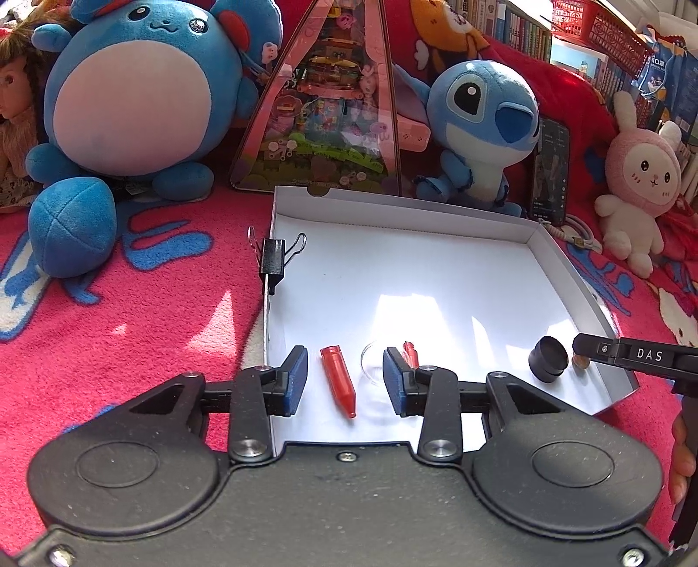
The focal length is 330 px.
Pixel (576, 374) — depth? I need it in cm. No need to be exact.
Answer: That's 23 centimeters.
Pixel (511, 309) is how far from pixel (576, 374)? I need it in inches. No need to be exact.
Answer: About 4 inches.
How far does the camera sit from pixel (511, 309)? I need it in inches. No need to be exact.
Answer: 10 inches or so.
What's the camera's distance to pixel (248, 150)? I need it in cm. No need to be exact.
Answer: About 29 centimeters.
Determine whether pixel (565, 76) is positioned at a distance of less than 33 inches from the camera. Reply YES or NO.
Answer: YES.
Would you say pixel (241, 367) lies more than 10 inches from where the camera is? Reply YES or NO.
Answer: NO.
